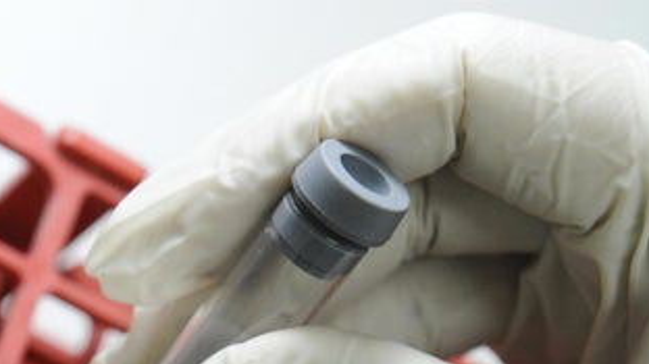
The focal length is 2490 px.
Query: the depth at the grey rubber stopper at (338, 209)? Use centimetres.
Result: 28.7 cm
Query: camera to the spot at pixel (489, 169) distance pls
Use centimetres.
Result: 32.2 cm
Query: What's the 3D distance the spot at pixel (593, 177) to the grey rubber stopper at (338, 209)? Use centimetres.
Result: 5.0 cm
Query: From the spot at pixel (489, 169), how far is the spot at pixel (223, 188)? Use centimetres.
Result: 3.5 cm
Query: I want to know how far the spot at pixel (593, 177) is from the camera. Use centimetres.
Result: 32.0 cm
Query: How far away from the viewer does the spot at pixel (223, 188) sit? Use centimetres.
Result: 31.7 cm
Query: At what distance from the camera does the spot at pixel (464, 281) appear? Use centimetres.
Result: 34.8 cm
